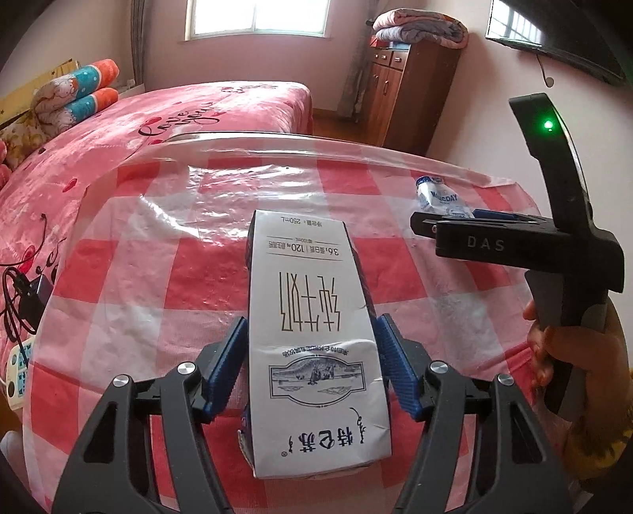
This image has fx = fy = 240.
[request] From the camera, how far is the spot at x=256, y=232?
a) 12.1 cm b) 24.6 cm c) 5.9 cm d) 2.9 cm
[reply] a)
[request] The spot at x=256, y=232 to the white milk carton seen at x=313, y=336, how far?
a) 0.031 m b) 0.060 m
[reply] b)
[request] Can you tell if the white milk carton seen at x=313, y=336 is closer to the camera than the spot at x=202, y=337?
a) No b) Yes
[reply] b)
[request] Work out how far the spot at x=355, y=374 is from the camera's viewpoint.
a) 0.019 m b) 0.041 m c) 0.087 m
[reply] c)
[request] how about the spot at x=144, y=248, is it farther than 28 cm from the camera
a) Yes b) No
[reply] b)
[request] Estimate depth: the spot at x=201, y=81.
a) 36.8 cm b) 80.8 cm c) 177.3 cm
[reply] c)
